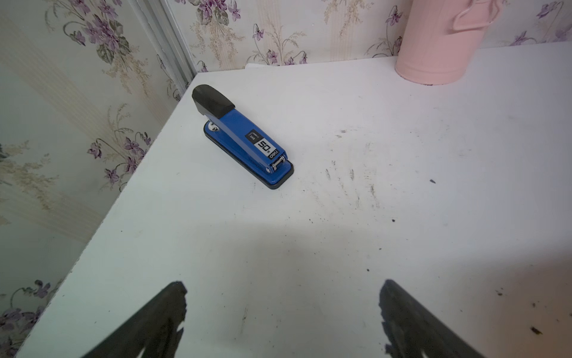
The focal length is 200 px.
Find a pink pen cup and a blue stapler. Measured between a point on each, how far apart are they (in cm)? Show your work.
Pink pen cup: at (439, 46), depth ≈ 24.5 cm
Blue stapler: at (244, 136), depth ≈ 21.2 cm
Difference in the image plane ≈ 25.7 cm
Depth difference = 24.5 − 21.2 = 3.3 cm
Straight-line distance = √(difference in the image plane² + depth difference²) = √(25.7² + 3.3²) = 25.9 cm
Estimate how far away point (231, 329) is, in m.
0.152
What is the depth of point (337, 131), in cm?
25.7
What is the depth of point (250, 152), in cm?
21.1
